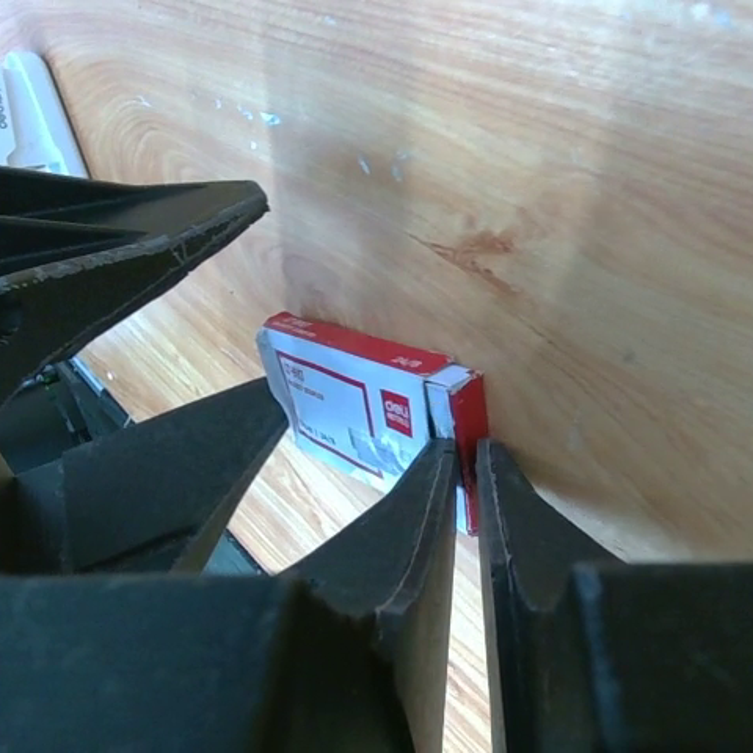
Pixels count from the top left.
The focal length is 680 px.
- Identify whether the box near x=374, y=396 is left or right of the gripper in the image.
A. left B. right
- A.
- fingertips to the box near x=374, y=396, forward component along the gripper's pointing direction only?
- 1.6 centimeters
